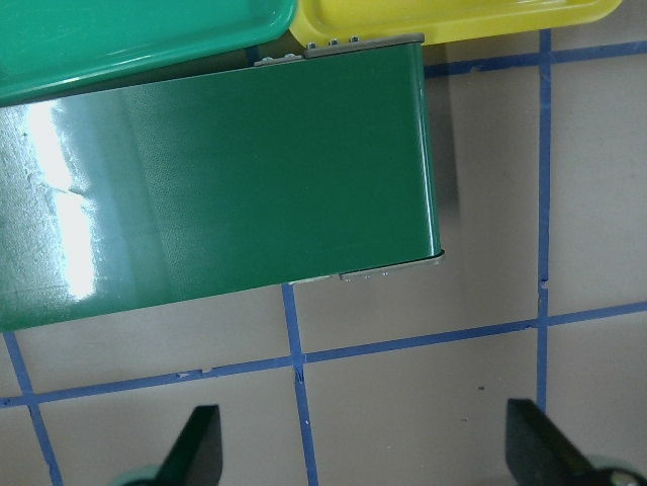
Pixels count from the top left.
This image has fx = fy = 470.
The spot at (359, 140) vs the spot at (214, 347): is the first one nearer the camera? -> yep
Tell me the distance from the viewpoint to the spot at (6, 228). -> 318 mm
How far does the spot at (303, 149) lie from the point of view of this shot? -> 322 mm
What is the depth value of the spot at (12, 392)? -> 426 mm
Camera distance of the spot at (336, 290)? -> 426 mm
